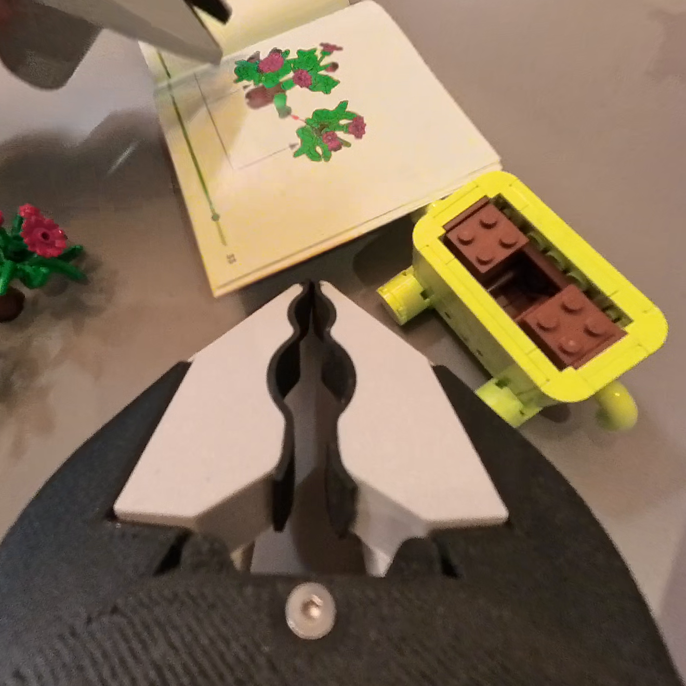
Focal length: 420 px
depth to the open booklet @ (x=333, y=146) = 6 inches
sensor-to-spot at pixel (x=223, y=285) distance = 5 inches
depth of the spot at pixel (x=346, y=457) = 3 inches
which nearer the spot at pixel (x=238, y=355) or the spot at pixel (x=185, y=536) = the spot at pixel (x=185, y=536)
